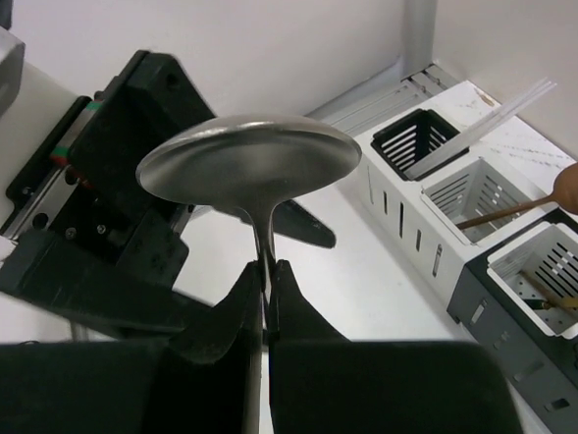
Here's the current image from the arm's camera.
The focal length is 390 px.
**Depth to the point at 243,262, please. No need to be exact.**
0.55 m.

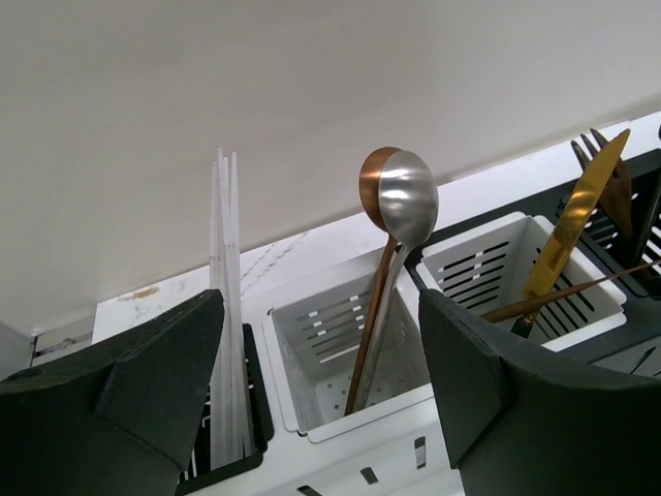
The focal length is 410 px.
**Depth to the point at 574,338, please. No need to be exact.**
0.19 m.

